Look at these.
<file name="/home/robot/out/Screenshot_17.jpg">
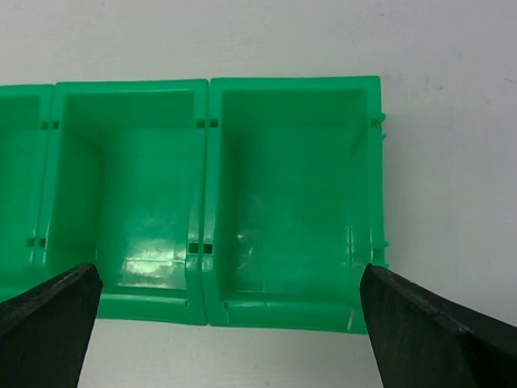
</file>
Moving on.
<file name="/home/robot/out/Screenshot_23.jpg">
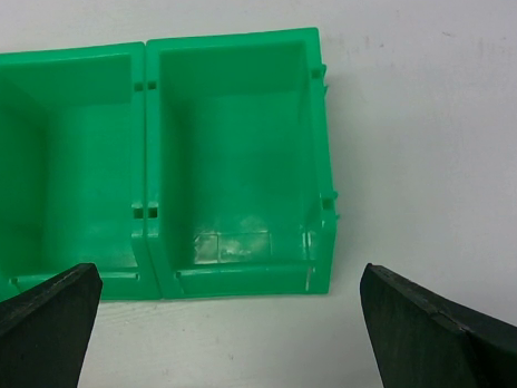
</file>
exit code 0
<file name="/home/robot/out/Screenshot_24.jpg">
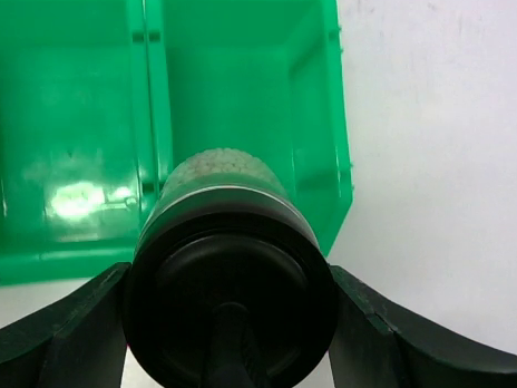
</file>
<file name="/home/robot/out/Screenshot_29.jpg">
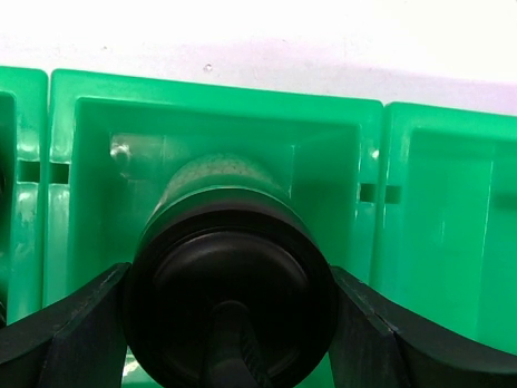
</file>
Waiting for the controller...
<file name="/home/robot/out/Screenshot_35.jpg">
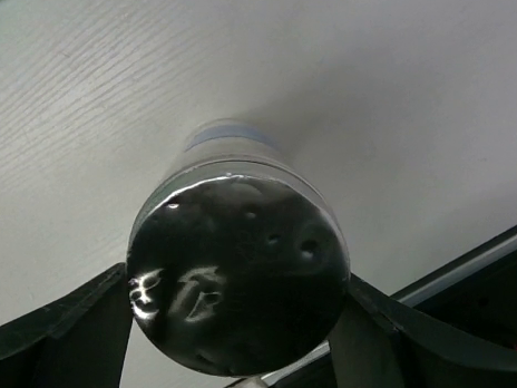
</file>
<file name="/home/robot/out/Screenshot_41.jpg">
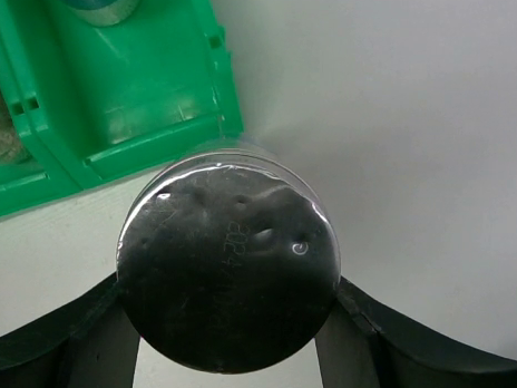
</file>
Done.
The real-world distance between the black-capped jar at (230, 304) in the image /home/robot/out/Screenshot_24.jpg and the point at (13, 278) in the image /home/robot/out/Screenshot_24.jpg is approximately 215 mm.
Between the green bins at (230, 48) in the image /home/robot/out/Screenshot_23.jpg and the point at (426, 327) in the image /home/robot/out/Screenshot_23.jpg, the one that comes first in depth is the point at (426, 327) in the image /home/robot/out/Screenshot_23.jpg.
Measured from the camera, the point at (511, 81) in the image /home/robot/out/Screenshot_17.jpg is 386 mm away.
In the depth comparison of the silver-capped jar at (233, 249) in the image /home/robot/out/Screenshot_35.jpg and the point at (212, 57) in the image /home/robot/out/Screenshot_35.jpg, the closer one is the silver-capped jar at (233, 249) in the image /home/robot/out/Screenshot_35.jpg.
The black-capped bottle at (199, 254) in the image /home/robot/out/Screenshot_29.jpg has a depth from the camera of 112 mm.
